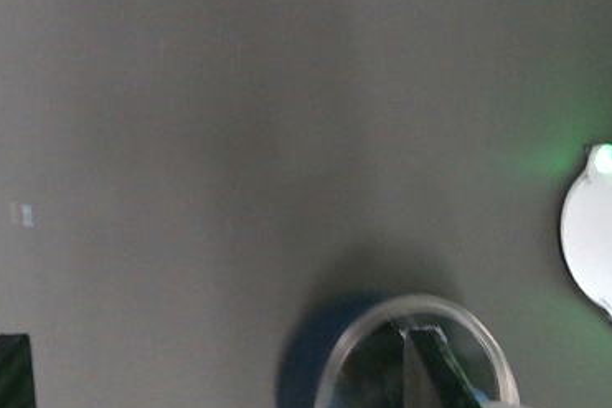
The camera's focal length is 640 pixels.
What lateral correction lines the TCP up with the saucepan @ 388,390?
Close to 4.0 in right.

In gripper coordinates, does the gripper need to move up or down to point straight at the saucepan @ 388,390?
Move down.

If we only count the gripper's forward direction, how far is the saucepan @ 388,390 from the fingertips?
11.2 in ahead.

